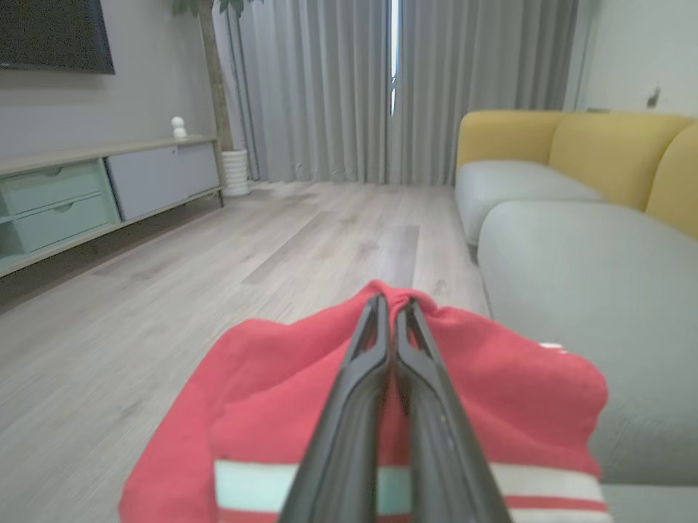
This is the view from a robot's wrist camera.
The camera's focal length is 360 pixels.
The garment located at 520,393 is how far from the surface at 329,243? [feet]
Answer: 6.1 ft or so.
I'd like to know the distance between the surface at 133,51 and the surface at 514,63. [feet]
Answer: They're about 9.2 ft apart.
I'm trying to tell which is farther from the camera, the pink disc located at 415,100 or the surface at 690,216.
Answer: I don't see the pink disc anywhere in the frame.
